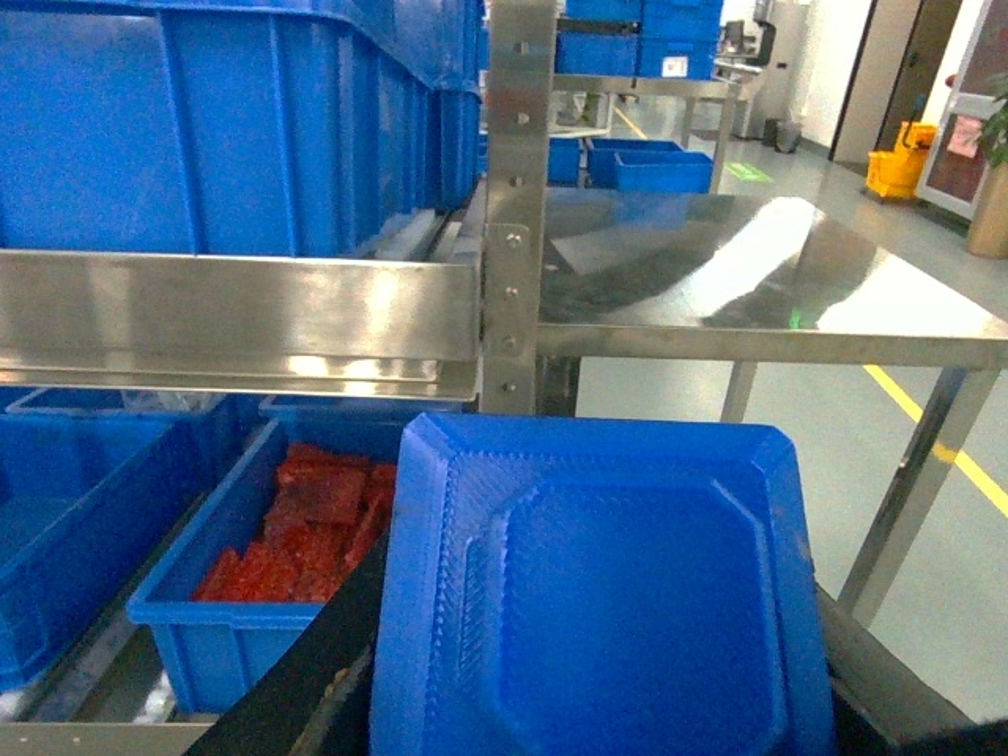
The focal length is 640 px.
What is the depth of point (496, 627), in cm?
6.2
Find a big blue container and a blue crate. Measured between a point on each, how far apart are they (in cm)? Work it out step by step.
Big blue container: pixel (200, 126), depth ≈ 39.4 cm
Blue crate: pixel (600, 586), depth ≈ 6.3 cm
Offset in the image plane ≈ 27.8 cm
Depth offset = 39.4 - 6.3 = 33.1 cm
Straight-line distance = √(offset in the image plane² + depth offset²) = √(27.8² + 33.1²) = 43.2 cm
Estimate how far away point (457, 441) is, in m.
0.066
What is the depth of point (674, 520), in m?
0.065
